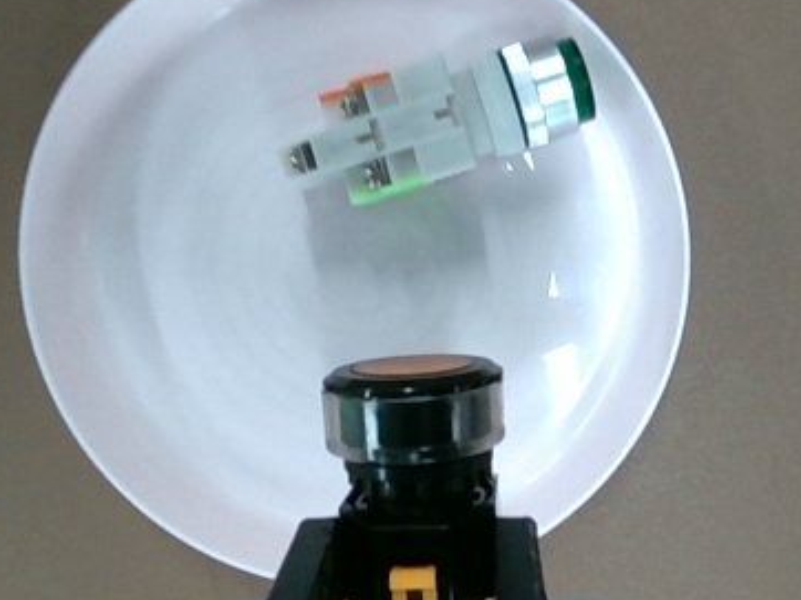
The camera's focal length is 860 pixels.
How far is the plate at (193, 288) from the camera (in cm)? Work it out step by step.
Physical span ≈ 18.2 cm
Opposite edges: (23, 290), (679, 185)
Span in the image = √((679 - 23)² + (290 - 185)²) = 664 px
Depth = focal length × physical span / span in the image = 860 × 18.2 / 664 = 23.6 cm
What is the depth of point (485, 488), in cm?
16.1
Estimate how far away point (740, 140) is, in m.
0.248
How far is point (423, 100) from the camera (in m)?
0.212
